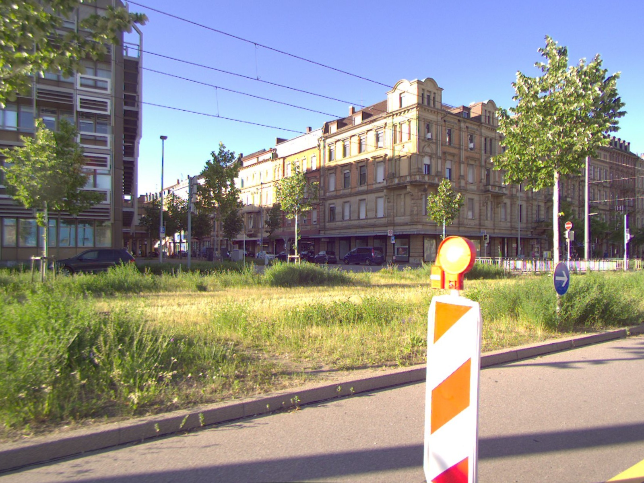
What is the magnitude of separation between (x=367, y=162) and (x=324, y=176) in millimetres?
7879

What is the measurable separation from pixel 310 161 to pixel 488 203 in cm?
2408

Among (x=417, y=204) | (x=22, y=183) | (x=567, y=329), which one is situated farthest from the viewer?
(x=417, y=204)

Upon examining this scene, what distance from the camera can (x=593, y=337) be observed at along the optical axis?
6.72 metres

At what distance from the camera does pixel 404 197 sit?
44.0 m

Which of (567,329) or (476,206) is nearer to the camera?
(567,329)

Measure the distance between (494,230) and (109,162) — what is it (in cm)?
4121

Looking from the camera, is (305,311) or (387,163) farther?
(387,163)

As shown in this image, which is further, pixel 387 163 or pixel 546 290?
pixel 387 163

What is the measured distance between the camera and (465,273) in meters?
21.5

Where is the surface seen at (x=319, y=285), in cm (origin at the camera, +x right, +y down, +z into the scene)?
(-11, 153, 1422)

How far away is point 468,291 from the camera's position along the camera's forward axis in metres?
9.29

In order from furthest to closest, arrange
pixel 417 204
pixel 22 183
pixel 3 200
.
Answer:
1. pixel 417 204
2. pixel 3 200
3. pixel 22 183

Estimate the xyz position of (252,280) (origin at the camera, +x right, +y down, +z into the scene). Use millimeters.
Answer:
(-2694, 1439, 15136)

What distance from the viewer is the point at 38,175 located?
13117 mm

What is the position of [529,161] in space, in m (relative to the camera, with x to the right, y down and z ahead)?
(4.71, -1.75, 9.33)

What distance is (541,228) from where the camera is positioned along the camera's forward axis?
57.5m

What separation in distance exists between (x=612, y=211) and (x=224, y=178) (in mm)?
62149

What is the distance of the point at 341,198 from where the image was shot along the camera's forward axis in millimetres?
51510

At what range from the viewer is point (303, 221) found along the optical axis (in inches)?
2264

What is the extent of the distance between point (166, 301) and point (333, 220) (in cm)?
4342

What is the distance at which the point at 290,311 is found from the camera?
7.60 metres

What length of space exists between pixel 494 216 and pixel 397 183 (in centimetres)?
1563
